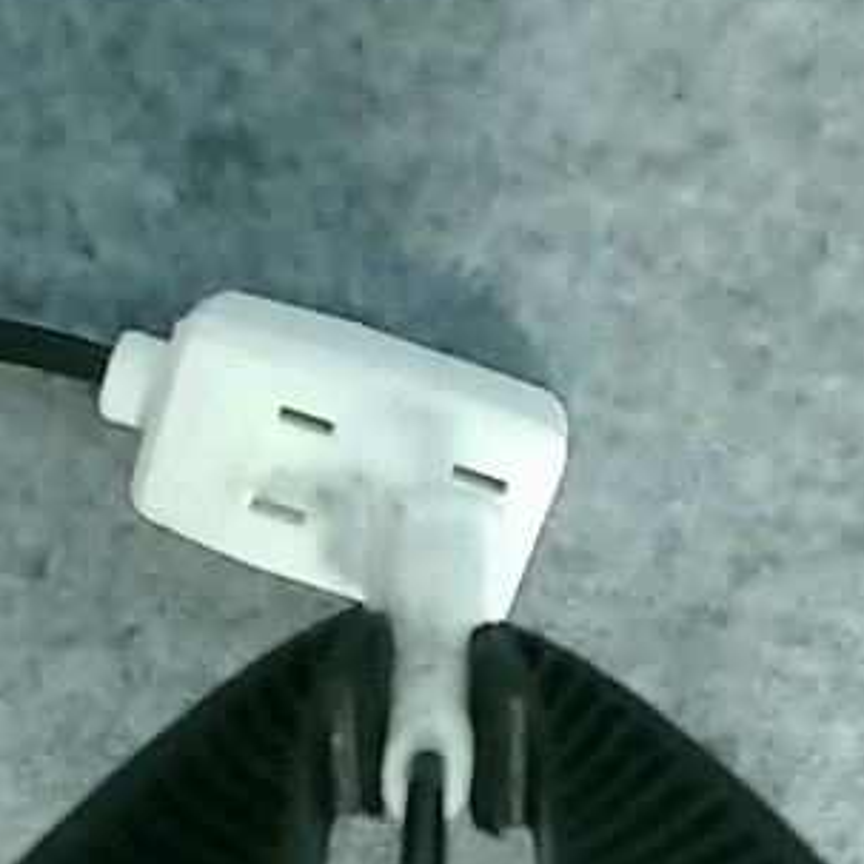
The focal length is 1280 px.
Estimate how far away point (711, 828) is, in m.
0.098
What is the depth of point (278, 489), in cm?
14.6
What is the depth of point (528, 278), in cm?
14.8
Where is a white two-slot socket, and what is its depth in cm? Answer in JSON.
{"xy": [292, 420], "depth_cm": 14.3}
